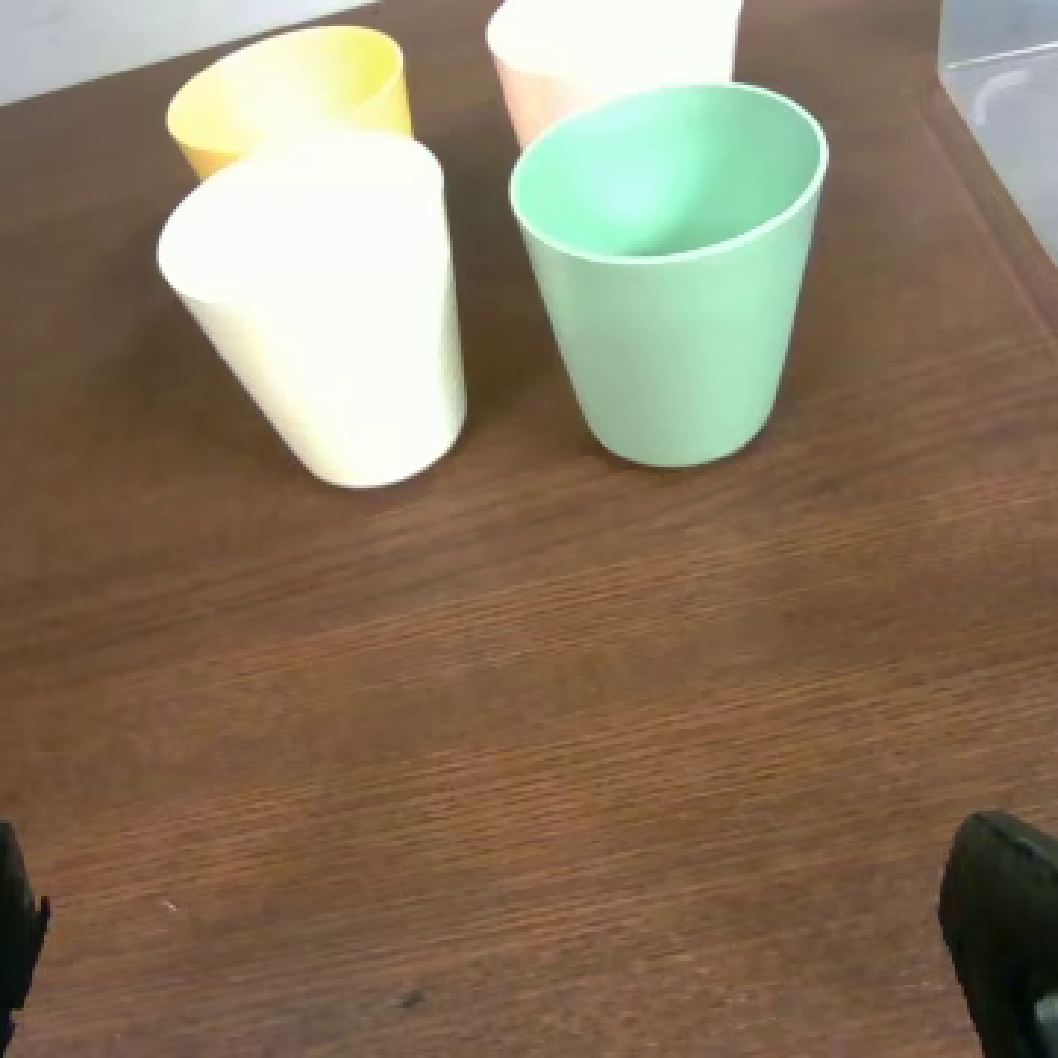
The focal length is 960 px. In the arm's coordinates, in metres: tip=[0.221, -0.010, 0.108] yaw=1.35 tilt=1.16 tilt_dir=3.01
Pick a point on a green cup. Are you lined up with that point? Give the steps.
Green cup: at (668, 186)
Going straight down, the gripper lands: below the image
Offset right in the image ≈ 0.037 m
Offset up in the image ≈ 0.215 m
Image right, in the arm's axes = (cos(yaw), sin(yaw)) = (cos(1.35), sin(1.35)) = (0.219, 0.976)
Image up, in the arm's axes = (-sin(yaw), cos(yaw)) = (-0.976, 0.219)
Move = offset right × image right + offset up × image up = 0.037 × (0.219, 0.976) + 0.215 × (-0.976, 0.219) = (-0.202, 0.083) m
New position = tip + move = (0.221, -0.010) + (-0.202, 0.083) = (0.019, 0.073) m
Distance to move = √((-0.202)² + 0.083²) = 0.218 m
Lined up (within 0.02 m)? 0.218 ≥ 0.02, so no
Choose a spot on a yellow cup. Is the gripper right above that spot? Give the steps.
Yellow cup: at (315, 77)
Going straight down, the gripper lands: below the image
Offset right in the image ≈ -0.074 m
Offset up in the image ≈ 0.294 m
Image right, in the arm's axes = (cos(yaw), sin(yaw)) = (cos(1.35), sin(1.35)) = (0.219, 0.976)
Image up, in the arm's axes = (-sin(yaw), cos(yaw)) = (-0.976, 0.219)
Move = offset right × image right + offset up × image up = -0.074 × (0.219, 0.976) + 0.294 × (-0.976, 0.219) = (-0.303, -0.008) m
New position = tip + move = (0.221, -0.010) + (-0.303, -0.008) = (-0.082, -0.018) m
Distance to move = √((-0.303)² + (-0.008)²) = 0.303 m
Lined up (within 0.02 m)? 0.303 ≥ 0.02, so no
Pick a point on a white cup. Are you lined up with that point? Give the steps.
White cup: at (304, 248)
Going straight down, the gripper lands: below the image
Offset right in the image ≈ -0.069 m
Offset up in the image ≈ 0.209 m
Image right, in the arm's axes = (cos(yaw), sin(yaw)) = (cos(1.35), sin(1.35)) = (0.219, 0.976)
Image up, in the arm's axes = (-sin(yaw), cos(yaw)) = (-0.976, 0.219)
Move = offset right × image right + offset up × image up = -0.069 × (0.219, 0.976) + 0.209 × (-0.976, 0.219) = (-0.219, -0.022) m
New position = tip + move = (0.221, -0.010) + (-0.219, -0.022) = (0.002, -0.032) m
Distance to move = √((-0.219)² + (-0.022)²) = 0.220 m
Lined up (within 0.02 m)? 0.220 ≥ 0.02, so no
